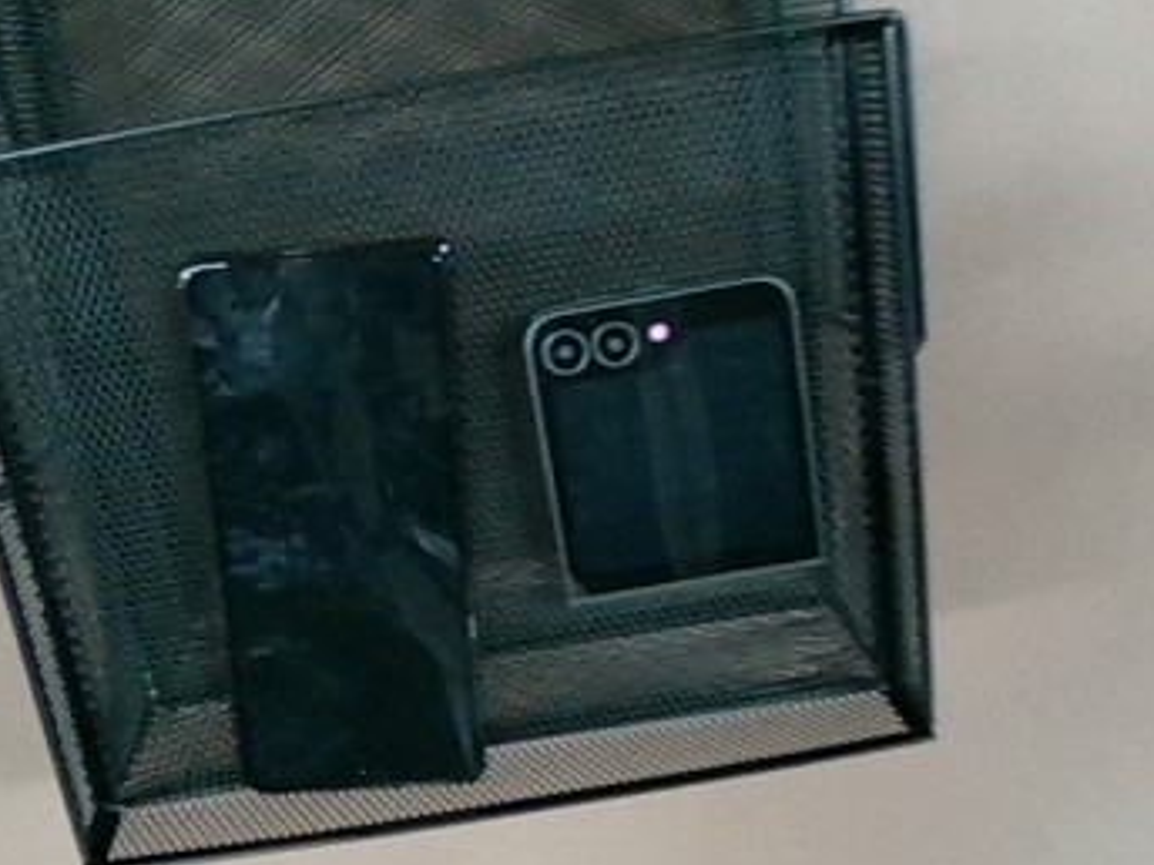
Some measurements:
- width (the phone at <327, 390>): 6 cm
- max dimension of the phone at <327, 390>: 15 cm
- camera-to-phone at <327, 390> distance: 34 cm
